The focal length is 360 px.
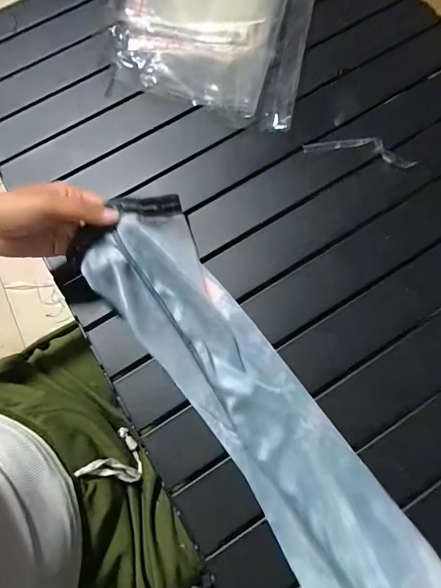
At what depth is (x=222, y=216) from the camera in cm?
40.6

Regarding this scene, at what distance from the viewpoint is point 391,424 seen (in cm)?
35.0

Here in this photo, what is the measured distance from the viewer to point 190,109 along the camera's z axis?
43.7 centimetres

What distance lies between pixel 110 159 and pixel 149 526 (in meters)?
0.418

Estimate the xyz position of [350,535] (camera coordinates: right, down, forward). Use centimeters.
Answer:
(10.4, 19.3, 29.7)

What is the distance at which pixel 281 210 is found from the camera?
407 millimetres

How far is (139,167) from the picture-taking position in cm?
42.6

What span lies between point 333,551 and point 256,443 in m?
0.094

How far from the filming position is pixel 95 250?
1.062 feet

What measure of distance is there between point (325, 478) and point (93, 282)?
271 millimetres

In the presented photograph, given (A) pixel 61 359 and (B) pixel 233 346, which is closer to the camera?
(B) pixel 233 346

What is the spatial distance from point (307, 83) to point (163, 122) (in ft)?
0.613

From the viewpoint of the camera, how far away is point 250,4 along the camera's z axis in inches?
17.82

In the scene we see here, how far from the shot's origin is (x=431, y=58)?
0.448m

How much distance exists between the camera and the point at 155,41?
45.3cm

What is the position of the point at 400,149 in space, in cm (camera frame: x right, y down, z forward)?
(20.7, -16.8, 42.5)

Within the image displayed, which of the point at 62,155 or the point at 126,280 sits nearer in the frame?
the point at 126,280

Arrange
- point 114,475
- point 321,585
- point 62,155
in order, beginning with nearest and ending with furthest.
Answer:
1. point 321,585
2. point 114,475
3. point 62,155

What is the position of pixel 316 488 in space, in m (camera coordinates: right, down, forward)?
(0.080, 0.163, 0.310)

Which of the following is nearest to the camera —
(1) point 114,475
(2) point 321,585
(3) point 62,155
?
(2) point 321,585

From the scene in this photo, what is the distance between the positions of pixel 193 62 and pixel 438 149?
1.023 ft

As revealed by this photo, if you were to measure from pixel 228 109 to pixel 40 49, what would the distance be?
27.2 cm

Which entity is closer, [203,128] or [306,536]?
[306,536]
